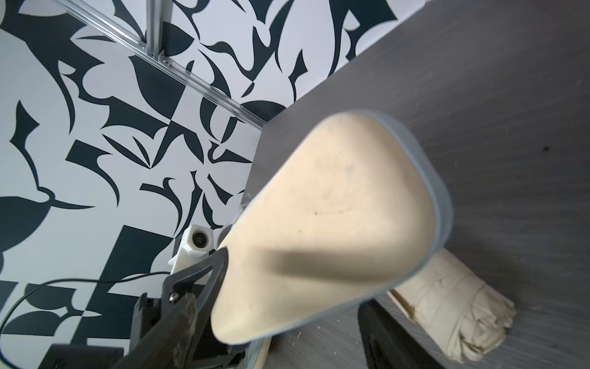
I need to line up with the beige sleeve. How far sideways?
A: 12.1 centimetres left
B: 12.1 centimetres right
B
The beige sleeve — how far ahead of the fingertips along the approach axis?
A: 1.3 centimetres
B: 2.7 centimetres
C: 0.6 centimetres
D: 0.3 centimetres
B
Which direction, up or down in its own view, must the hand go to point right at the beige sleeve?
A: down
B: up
A
